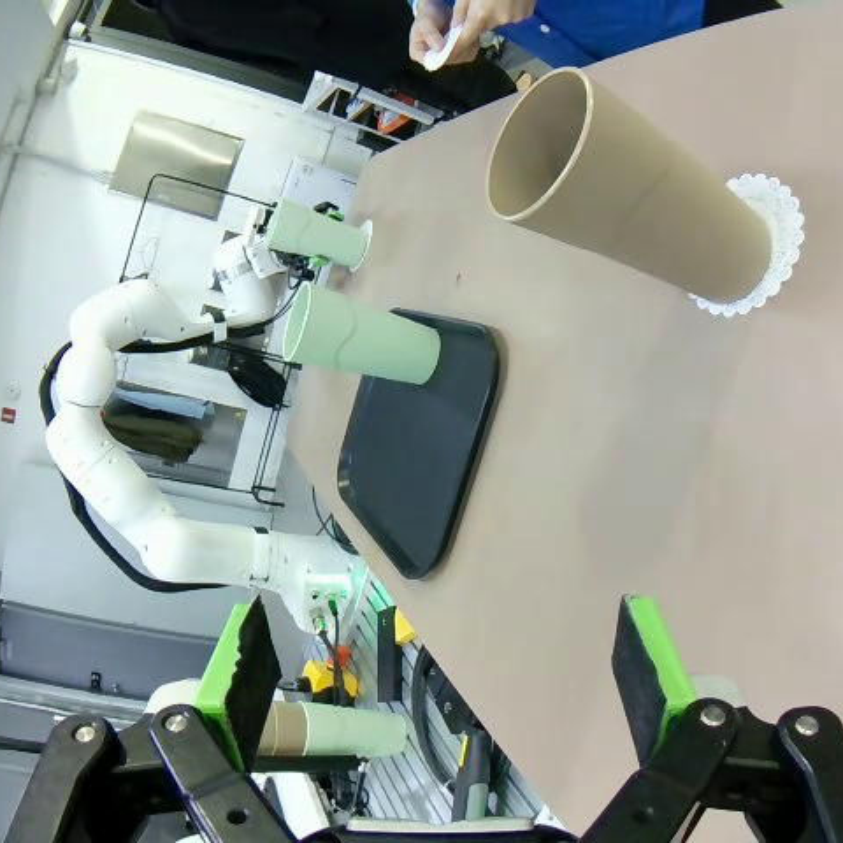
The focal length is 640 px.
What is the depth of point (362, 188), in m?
1.17
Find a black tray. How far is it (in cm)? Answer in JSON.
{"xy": [415, 438], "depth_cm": 70.4}
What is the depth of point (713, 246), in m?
0.31
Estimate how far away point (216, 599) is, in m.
4.50
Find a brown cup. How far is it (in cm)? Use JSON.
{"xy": [582, 174], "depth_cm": 26.2}
